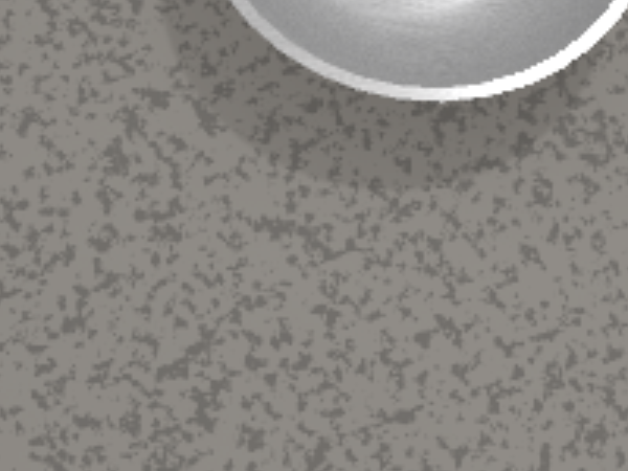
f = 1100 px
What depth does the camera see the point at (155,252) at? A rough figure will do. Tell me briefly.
Approximately 25 cm.

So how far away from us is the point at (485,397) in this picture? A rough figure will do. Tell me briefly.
24 cm, roughly.

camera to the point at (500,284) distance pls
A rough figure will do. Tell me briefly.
Roughly 25 cm from the viewpoint.

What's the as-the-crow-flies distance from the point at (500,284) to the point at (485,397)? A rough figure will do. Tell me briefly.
Looks like 3 cm.

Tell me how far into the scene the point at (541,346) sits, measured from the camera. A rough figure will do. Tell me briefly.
Estimated at 24 cm.

